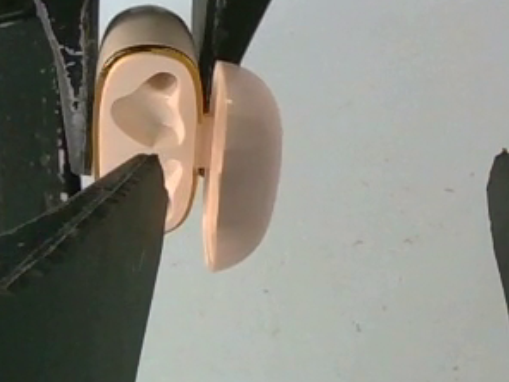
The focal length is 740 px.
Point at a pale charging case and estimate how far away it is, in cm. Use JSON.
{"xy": [219, 145], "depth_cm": 14.9}
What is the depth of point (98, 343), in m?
0.105
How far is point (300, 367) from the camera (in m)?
0.409
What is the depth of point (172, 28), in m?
0.163
